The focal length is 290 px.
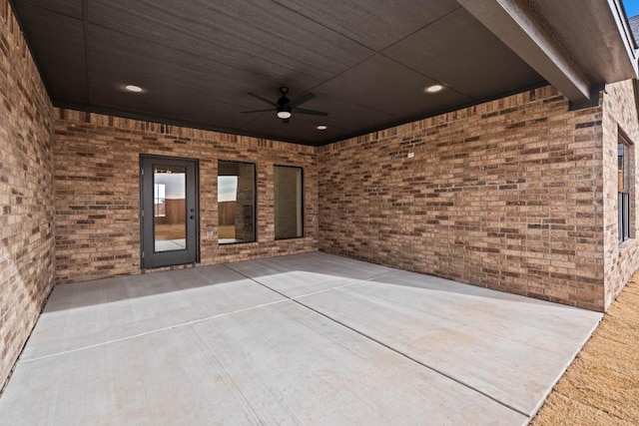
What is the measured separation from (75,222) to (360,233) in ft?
17.6

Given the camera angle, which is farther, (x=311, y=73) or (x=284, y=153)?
(x=284, y=153)

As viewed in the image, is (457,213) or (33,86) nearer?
(33,86)

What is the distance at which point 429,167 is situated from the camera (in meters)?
5.28

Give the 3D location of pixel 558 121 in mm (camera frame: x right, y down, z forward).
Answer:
(3134, -1204, 3807)

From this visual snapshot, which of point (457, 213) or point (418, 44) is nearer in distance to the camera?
point (418, 44)

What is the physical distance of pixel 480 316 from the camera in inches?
131

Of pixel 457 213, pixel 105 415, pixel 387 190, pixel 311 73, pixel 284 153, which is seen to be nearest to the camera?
pixel 105 415

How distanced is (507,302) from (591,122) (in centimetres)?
247

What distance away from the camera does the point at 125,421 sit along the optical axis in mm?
1736

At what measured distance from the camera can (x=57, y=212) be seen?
15.4 feet

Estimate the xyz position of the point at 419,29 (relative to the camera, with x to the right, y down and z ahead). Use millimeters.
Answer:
(951, -1740, 2752)

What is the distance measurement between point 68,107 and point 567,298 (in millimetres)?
7901

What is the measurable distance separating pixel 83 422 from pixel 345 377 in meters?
1.66

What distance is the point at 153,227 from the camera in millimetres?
5551

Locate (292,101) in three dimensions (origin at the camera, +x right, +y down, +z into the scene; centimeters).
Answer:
(-40, -162, 420)

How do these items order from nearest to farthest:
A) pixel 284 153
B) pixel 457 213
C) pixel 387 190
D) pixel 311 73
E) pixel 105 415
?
pixel 105 415 < pixel 311 73 < pixel 457 213 < pixel 387 190 < pixel 284 153

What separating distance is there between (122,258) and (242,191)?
3730 millimetres

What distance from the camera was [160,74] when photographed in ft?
12.1

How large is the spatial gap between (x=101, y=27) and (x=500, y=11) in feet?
11.1

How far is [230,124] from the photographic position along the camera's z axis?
5938mm

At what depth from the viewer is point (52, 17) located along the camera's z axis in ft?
8.42

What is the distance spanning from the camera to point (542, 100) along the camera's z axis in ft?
12.9
